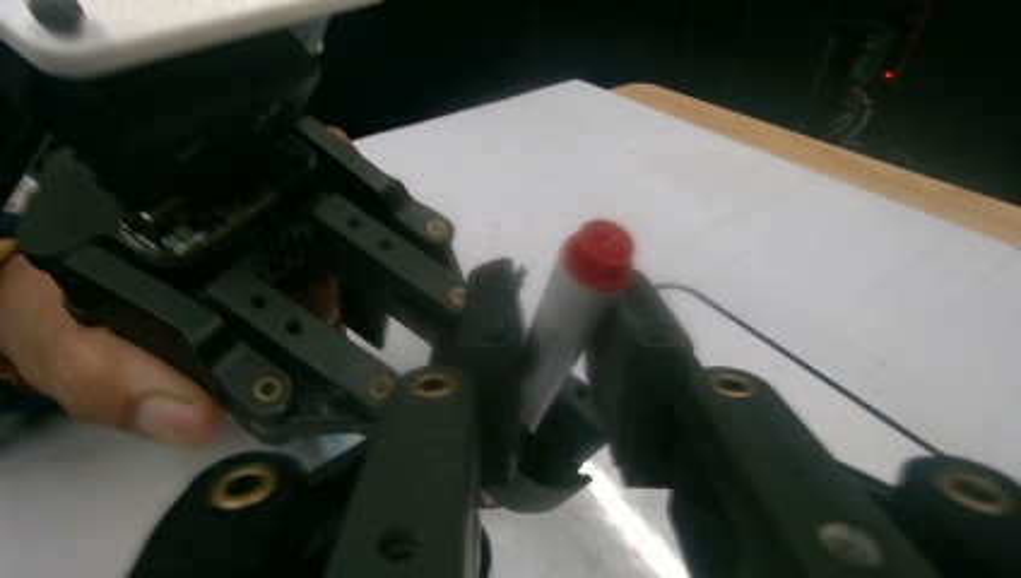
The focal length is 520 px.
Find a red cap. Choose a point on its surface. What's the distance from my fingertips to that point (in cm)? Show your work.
Where the fingertips would meet: pixel (550, 329), depth ~ 11.2 cm
Red cap: pixel (600, 256), depth ~ 7.7 cm
Forward = object depth - fingertip depth = 7.7 - 11.2 = -3.5 cm
Right of the fingertips ~ 0.5 cm
Down from the fingertips ~ -1.3 cm
Straight-line distance = sqrt(forward**2 + right**2 + down**2) = sqrt((-3.5)**2 + 0.5**2 + (-1.3)**2) = 3.8 cm
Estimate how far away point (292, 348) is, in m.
0.11
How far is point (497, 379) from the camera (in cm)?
7.7
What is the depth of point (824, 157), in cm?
43.1
